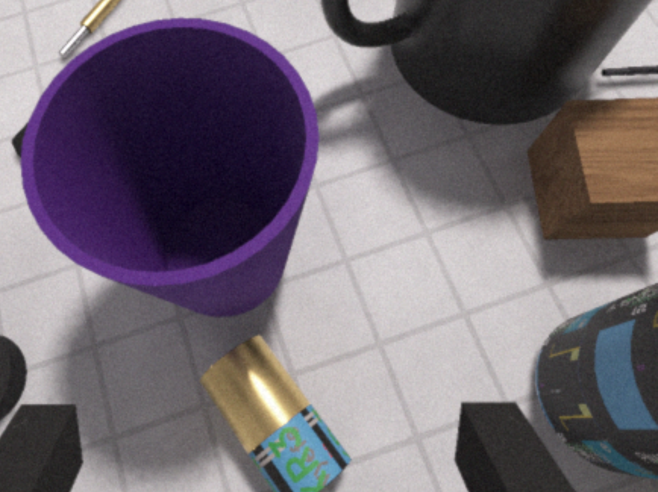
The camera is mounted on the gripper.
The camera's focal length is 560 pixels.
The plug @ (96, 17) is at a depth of 26 cm.
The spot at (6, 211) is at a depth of 23 cm.
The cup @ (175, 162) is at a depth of 20 cm.
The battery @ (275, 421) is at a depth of 17 cm.
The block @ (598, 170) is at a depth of 18 cm.
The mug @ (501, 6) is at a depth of 18 cm.
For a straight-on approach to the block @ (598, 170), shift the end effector 11 cm right and 4 cm up.
